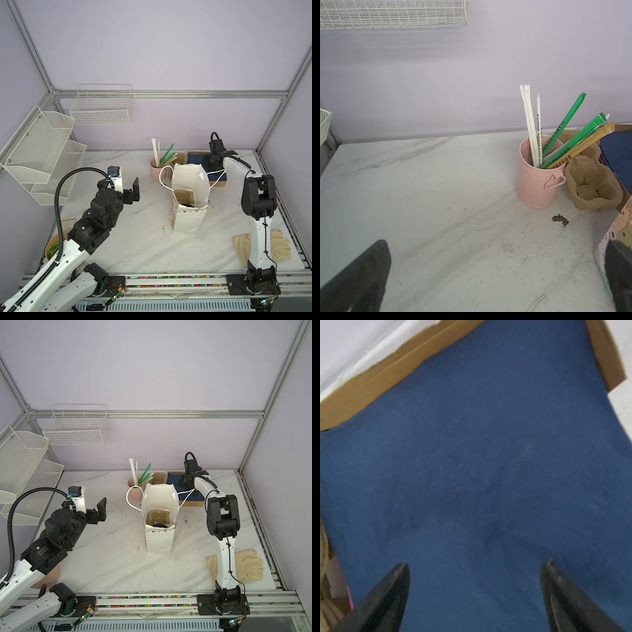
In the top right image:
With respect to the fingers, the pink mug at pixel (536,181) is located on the right.
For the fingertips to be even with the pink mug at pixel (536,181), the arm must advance 26.3 centimeters.
